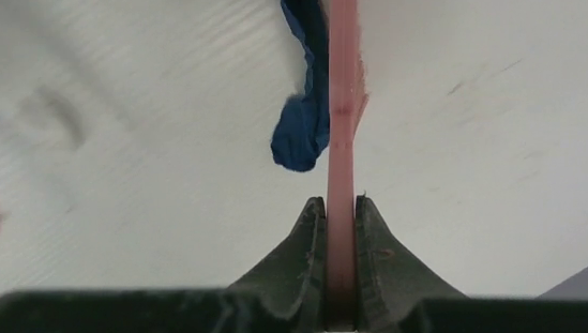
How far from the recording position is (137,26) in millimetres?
246

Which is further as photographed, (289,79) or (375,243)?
(289,79)

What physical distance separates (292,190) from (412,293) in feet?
0.819

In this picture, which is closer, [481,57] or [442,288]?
[442,288]

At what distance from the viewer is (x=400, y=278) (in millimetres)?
84

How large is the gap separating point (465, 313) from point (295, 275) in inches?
2.22

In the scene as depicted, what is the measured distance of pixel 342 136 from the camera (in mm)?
162

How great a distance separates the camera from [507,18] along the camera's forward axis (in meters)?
0.275

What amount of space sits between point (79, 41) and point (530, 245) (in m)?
0.393

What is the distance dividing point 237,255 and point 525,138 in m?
0.234

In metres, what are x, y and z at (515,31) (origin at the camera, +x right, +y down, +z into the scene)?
(0.143, -0.087, 0.281)

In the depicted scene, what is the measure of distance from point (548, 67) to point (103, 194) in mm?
306

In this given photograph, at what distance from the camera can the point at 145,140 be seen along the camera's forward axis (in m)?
0.285

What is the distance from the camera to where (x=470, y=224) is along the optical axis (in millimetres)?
379

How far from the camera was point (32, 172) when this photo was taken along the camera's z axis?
285 millimetres

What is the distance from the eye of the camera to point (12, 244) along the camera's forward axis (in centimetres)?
31.1

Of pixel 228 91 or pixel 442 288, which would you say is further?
pixel 228 91

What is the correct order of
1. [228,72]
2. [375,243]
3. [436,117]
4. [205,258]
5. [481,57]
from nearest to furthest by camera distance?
[375,243] < [228,72] < [481,57] < [436,117] < [205,258]

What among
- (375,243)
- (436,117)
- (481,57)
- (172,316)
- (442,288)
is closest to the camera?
(172,316)

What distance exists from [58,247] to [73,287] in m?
0.038

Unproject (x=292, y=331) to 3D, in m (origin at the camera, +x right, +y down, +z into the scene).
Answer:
(0.000, 0.016, 0.046)

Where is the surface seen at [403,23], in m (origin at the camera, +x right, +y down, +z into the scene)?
(0.065, -0.085, 0.267)

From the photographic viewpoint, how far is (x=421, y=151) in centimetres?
32.5
